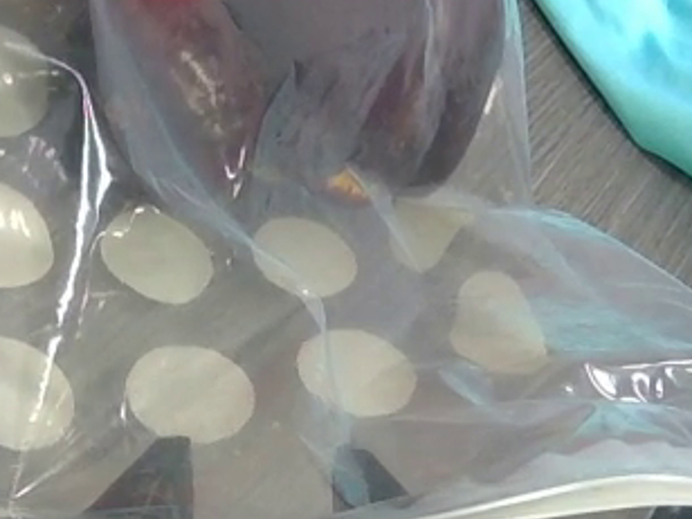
Tell me the distance between the camera and the spot at pixel (x=538, y=46). [inches]
14.2 inches.
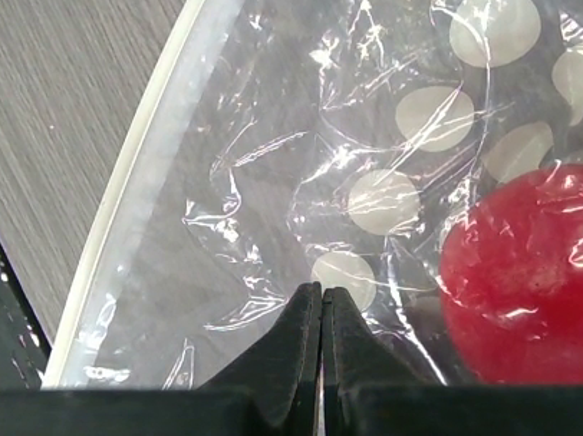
Tell me the distance between the camera and the spot at pixel (x=241, y=105). [inches]
9.2 inches.
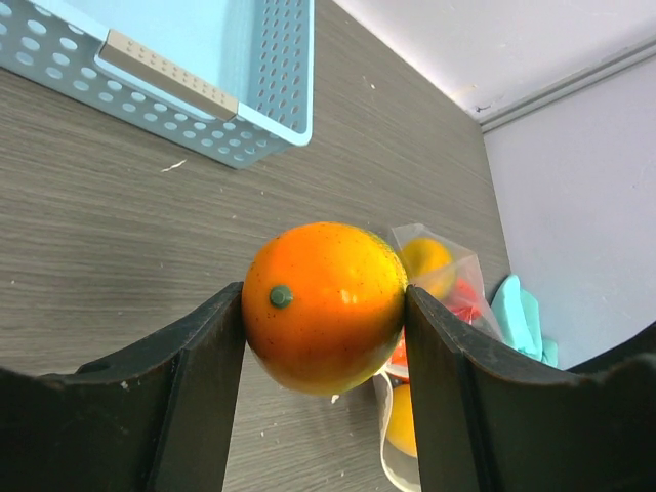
Tell me the distance between the camera and the spot at pixel (x=289, y=91). [inches]
13.1 inches.
